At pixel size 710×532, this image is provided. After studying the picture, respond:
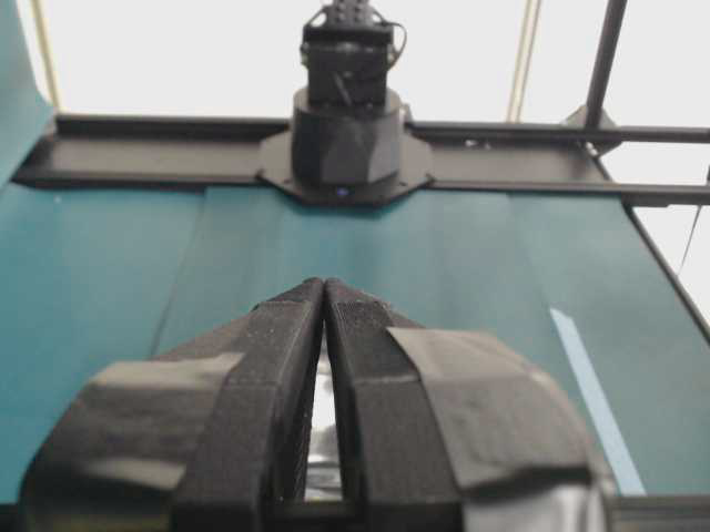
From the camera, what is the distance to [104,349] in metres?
0.51

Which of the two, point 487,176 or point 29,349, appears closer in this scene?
point 29,349

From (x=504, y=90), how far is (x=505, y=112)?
0.147 ft

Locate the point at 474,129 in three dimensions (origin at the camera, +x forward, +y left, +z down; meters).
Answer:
(0.883, -0.165, -0.167)

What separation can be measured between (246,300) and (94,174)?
29.9cm

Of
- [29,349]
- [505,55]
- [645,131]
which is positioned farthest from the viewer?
[505,55]

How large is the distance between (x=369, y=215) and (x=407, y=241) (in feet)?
0.20

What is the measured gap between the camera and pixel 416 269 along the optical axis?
2.023ft

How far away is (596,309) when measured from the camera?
56.8 cm

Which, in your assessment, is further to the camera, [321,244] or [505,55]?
[505,55]

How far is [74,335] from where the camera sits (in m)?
0.53

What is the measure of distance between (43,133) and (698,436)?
0.78 metres

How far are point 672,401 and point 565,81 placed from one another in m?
1.00

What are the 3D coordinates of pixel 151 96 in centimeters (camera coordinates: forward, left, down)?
(142.2, 38.5, -33.3)

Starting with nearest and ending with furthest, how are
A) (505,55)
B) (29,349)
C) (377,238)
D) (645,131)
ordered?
(29,349) → (377,238) → (645,131) → (505,55)

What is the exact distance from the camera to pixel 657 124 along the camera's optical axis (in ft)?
2.97

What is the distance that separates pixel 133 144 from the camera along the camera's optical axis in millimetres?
854

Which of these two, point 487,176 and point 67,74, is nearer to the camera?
point 487,176

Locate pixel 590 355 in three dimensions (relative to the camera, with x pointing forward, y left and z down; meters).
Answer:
(0.518, -0.182, 0.068)

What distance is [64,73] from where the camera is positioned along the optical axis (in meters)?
1.41

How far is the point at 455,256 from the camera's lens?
63.8 centimetres

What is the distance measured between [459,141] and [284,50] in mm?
617

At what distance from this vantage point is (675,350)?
20.61 inches
